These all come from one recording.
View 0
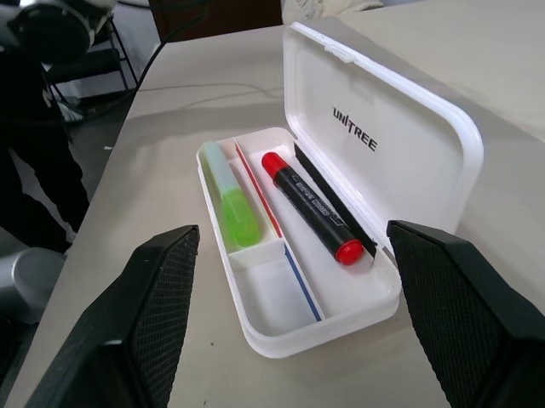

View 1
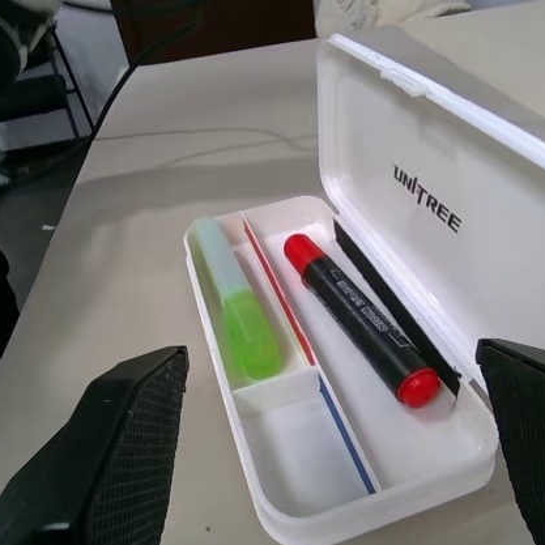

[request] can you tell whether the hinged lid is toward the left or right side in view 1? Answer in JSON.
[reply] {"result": "right"}
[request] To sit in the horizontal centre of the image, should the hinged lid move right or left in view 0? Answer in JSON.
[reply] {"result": "left"}
